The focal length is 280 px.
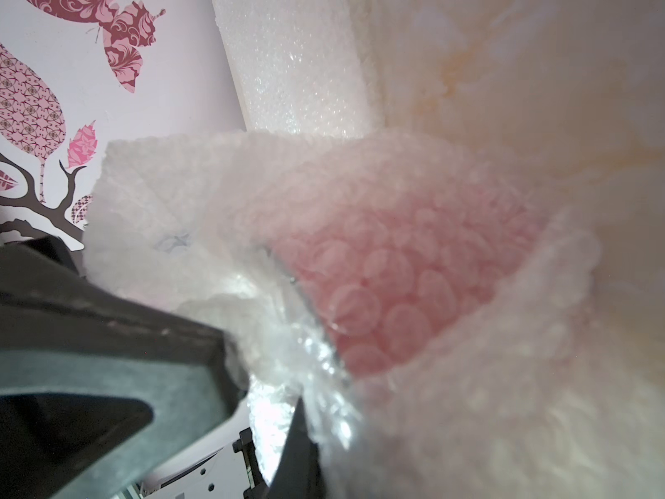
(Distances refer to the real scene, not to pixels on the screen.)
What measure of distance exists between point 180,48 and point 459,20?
564 mm

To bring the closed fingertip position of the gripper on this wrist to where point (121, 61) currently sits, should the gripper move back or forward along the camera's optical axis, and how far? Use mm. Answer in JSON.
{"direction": "forward", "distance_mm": 356}

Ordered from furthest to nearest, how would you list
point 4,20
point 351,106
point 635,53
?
point 4,20, point 351,106, point 635,53

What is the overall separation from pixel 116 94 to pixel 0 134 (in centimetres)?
17.5

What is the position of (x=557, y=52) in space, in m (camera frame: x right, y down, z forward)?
(0.061, -0.050, 0.077)

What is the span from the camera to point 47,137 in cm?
43.2

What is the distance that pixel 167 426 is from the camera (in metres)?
0.067

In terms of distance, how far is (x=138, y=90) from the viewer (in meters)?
0.470

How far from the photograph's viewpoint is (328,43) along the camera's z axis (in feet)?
0.566

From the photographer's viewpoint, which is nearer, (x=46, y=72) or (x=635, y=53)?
(x=635, y=53)

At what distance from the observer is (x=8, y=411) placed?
65mm

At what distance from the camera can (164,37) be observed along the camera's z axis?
47.0 cm

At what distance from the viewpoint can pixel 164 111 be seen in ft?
1.614

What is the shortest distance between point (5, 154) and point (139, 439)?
2.014 ft

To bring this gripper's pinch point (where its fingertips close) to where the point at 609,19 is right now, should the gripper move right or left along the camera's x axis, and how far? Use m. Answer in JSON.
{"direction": "right", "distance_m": 0.068}

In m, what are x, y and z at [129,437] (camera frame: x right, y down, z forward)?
(-0.050, 0.042, 0.067)

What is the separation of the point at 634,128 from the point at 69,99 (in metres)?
0.656

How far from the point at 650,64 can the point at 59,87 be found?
26.05 inches

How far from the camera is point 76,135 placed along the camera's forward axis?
44.7 cm

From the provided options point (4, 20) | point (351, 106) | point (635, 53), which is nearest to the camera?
point (635, 53)

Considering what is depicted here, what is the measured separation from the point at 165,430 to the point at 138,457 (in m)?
0.010

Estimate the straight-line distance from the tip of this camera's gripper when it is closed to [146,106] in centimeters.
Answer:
58.1

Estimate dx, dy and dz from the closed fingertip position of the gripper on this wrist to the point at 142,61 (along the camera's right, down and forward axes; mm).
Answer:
(-328, -354, 368)

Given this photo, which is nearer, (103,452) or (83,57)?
(103,452)

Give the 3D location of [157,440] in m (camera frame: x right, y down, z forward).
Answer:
(-0.043, 0.044, 0.068)

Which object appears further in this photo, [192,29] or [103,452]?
[192,29]

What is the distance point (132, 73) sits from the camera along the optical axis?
1.516ft
